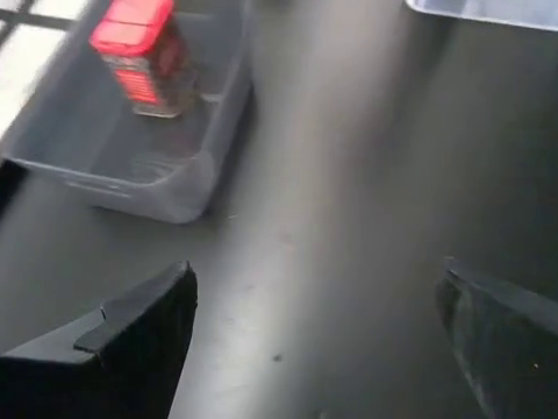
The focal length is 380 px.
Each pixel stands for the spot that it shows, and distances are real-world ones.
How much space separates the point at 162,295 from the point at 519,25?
469 mm

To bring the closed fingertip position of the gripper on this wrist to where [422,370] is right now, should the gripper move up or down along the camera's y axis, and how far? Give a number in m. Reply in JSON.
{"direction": "down", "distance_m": 0.092}

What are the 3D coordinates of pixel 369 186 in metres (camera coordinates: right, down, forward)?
(0.077, -0.019, 0.324)

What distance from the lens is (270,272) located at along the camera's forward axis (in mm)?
297

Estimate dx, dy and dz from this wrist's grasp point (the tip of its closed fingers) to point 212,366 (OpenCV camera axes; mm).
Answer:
(-59, 93, 160)

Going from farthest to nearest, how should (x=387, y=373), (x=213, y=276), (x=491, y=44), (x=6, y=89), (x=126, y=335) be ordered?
(x=6, y=89)
(x=491, y=44)
(x=213, y=276)
(x=387, y=373)
(x=126, y=335)

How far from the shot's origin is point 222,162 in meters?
0.33

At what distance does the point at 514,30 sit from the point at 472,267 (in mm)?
273

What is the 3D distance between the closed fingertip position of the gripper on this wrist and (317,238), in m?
0.20

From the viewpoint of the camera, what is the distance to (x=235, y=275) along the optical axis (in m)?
0.30

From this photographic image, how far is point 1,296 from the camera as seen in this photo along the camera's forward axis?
0.999 ft

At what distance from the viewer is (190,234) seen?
317mm

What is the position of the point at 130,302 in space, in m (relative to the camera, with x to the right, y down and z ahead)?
(-0.030, 0.019, 0.077)

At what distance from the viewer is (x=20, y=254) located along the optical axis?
1.051 ft

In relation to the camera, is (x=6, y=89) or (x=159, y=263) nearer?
(x=159, y=263)

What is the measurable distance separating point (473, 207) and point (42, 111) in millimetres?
355

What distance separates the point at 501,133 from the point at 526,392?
32.7cm

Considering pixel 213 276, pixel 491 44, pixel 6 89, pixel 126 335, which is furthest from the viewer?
pixel 6 89

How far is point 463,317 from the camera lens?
0.09m

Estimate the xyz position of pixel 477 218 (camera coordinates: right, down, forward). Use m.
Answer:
(0.162, 0.007, 0.305)

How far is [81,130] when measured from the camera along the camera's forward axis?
1.129 feet

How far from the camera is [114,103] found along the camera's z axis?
372mm

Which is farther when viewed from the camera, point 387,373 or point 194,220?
point 194,220

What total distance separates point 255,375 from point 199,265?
0.10 meters

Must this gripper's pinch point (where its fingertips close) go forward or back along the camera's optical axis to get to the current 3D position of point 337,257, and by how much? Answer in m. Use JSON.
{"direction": "forward", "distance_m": 0.190}

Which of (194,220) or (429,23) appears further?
(429,23)

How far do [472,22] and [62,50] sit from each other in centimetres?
40.3
